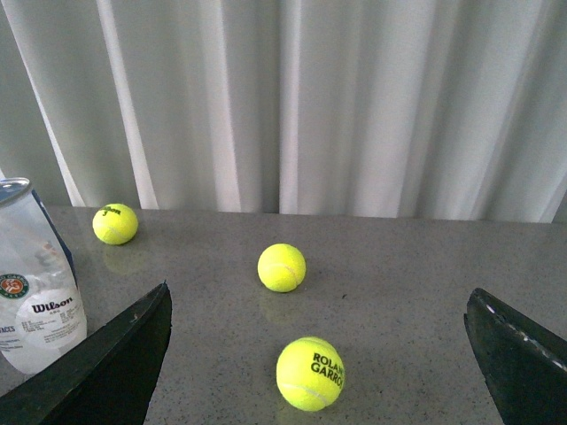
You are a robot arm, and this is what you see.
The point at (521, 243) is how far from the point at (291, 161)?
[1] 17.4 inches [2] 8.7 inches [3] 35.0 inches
[1]
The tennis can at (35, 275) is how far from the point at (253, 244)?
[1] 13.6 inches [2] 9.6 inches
[1]
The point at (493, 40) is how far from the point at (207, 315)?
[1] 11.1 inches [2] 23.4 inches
[2]
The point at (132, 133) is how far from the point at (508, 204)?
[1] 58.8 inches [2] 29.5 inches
[2]
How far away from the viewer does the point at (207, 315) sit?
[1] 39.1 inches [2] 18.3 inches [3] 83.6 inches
[2]
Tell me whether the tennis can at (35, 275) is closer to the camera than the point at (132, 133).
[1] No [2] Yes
[2]
